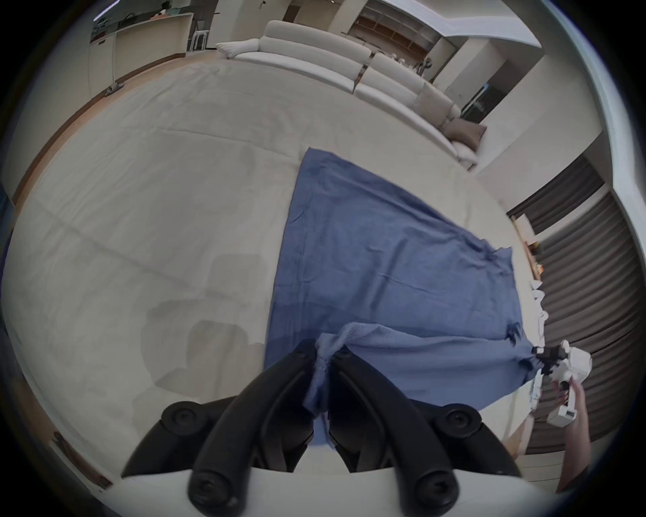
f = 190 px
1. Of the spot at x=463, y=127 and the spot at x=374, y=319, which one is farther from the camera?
spot at x=463, y=127
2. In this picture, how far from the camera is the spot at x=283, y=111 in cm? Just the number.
30.8
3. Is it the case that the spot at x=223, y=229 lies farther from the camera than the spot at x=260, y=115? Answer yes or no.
no
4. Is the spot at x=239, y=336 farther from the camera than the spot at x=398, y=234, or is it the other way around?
spot at x=398, y=234
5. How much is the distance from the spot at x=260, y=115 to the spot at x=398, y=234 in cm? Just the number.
32.2
